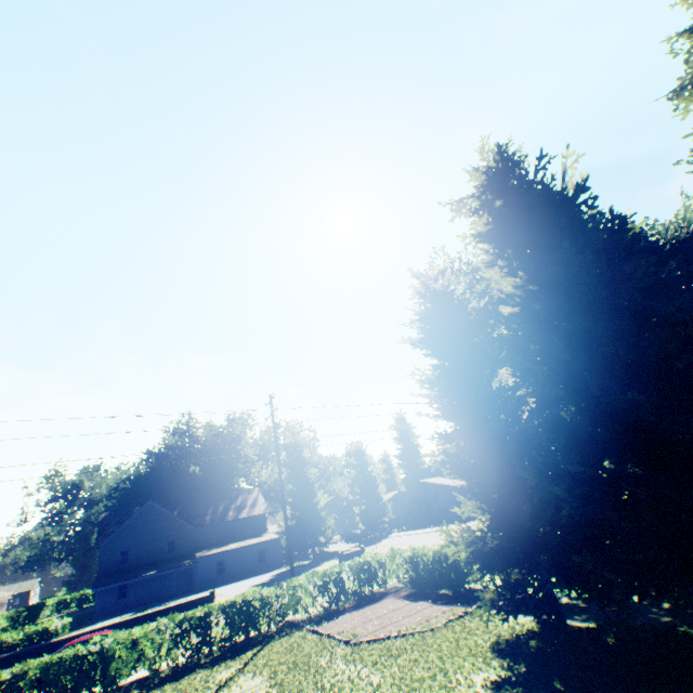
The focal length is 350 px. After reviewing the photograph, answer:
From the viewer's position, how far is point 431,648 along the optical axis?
10.1 meters

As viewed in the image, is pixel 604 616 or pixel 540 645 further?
pixel 604 616

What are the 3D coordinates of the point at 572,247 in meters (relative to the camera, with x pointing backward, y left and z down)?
(-9.02, -5.87, -2.58)

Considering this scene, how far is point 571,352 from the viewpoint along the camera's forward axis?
868 centimetres

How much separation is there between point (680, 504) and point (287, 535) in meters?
17.6

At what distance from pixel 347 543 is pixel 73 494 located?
61958mm

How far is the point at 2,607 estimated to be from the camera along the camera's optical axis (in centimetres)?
7612

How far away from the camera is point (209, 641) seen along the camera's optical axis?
1440 cm

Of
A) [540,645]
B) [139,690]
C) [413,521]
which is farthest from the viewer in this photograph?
[413,521]

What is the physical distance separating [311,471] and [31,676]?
36.6 meters

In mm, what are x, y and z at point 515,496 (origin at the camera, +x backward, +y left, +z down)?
(-10805, -5284, 4676)

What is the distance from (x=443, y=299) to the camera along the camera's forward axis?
1369 centimetres

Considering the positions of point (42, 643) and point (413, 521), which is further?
point (413, 521)

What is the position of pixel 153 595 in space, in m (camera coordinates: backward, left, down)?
(-37.97, 21.18, 27.23)

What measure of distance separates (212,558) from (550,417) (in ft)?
150

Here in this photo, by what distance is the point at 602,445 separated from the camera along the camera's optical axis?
7.54m

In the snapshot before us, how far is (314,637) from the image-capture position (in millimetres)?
13766

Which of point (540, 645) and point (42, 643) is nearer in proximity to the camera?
point (540, 645)

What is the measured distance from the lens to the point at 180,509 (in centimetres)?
4925

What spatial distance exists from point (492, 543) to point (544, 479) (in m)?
4.01

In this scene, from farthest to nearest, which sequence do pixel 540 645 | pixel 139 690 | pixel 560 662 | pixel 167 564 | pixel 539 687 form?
pixel 167 564 → pixel 139 690 → pixel 540 645 → pixel 560 662 → pixel 539 687

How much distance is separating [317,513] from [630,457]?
41.6 m

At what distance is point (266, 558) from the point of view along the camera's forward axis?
145 ft
